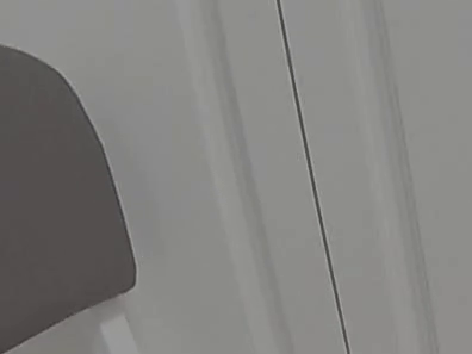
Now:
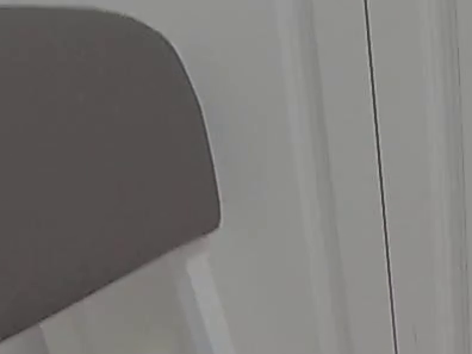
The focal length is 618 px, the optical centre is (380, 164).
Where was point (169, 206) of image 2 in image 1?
[76, 251]
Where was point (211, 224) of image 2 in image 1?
[126, 283]
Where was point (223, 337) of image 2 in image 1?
out of view
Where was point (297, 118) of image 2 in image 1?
[218, 152]
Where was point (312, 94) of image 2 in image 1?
[232, 123]
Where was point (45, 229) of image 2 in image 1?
out of view
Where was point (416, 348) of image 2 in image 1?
out of view
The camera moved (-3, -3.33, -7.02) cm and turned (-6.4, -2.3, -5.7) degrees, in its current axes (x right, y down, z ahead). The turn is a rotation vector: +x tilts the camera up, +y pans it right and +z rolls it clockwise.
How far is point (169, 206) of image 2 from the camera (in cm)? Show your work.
Same point in image 1: (76, 251)
Lens distortion: too large to triangulate
Depth by eye ≈ 46.7 cm
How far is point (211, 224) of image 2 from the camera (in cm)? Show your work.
Same point in image 1: (126, 283)
Lens distortion: too large to triangulate
Depth by eye ≈ 51.4 cm
